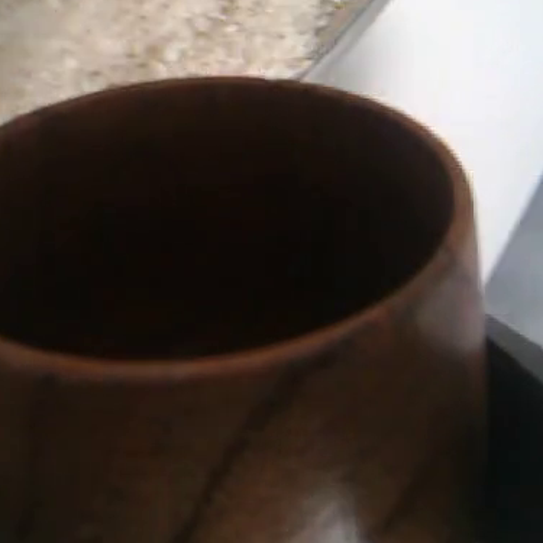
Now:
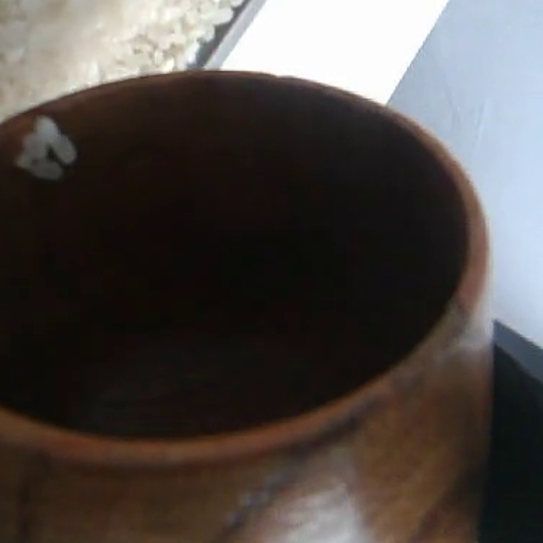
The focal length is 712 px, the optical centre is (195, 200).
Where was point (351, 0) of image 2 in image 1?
out of view
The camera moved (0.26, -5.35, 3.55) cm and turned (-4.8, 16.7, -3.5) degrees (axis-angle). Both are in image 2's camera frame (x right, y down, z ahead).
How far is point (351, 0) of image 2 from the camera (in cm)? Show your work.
In image 1: out of view, so can't triangulate
Depth by eye ≈ 30.2 cm
